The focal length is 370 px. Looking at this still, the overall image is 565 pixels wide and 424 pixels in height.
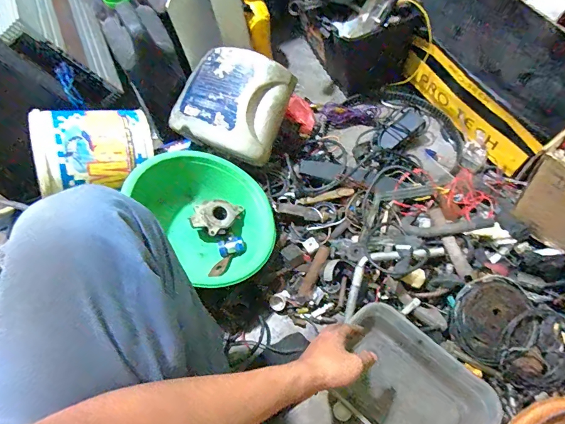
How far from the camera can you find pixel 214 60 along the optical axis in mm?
726

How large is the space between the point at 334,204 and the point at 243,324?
0.965ft

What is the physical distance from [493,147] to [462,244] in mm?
299

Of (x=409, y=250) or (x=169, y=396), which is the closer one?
(x=169, y=396)

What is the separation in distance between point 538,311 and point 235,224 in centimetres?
53.9

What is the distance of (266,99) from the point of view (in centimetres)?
71.9

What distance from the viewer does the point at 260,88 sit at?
70.9 cm

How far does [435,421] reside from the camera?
1.875 feet

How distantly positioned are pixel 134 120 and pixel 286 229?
0.365m

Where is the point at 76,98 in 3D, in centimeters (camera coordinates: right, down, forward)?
(-41.4, -22.9, 74.0)

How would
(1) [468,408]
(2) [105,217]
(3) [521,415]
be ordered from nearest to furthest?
(2) [105,217]
(3) [521,415]
(1) [468,408]

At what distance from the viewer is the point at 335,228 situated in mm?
720

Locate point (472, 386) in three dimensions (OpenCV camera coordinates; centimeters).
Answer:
(29.6, 27.3, 57.5)

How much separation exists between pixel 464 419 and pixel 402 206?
0.380 m

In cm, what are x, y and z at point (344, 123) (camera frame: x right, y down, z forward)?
(15.8, -22.3, 93.3)

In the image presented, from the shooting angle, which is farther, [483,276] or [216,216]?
[216,216]

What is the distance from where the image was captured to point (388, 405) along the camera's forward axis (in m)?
0.595

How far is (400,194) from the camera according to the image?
28.89 inches

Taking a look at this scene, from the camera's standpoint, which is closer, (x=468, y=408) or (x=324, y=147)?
(x=468, y=408)

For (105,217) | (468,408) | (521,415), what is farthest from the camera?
(468,408)

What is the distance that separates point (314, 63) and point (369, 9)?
23.6cm

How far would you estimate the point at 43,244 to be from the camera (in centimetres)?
31.9

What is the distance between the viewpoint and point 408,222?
739 millimetres
